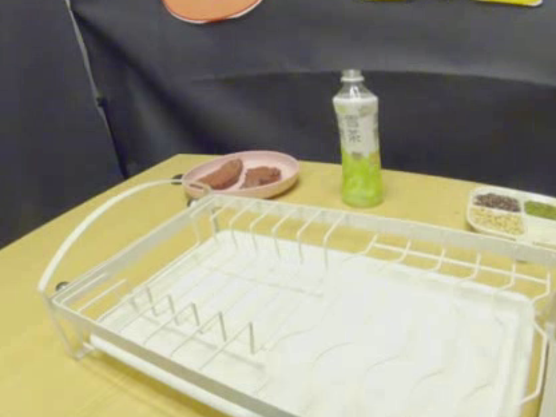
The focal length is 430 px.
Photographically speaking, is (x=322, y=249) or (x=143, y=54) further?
(x=143, y=54)

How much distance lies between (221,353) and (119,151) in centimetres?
94.9

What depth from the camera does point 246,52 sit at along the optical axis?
34.27 inches

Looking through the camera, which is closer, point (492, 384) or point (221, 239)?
point (492, 384)

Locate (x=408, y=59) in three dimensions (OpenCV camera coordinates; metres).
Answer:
(0.254, -0.317, 0.721)

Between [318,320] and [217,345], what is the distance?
92 mm

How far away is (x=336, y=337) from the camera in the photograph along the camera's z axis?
33.6cm

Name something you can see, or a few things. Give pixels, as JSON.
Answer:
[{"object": "clear bottle", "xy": [358, 141]}, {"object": "pink plate", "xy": [251, 178]}, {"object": "white wire dish rack", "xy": [337, 338]}]

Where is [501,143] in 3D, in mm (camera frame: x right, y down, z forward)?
(412, -150, 692)

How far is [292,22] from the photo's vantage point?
794 millimetres

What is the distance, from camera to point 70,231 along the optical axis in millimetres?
640

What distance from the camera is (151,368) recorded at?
271mm

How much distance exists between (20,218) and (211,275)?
0.650 m

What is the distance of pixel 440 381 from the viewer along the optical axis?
0.279 metres

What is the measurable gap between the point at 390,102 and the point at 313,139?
196 millimetres

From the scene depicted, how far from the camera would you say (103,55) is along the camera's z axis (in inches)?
40.01

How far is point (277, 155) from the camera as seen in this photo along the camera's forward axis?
80.5cm

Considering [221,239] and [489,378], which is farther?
[221,239]
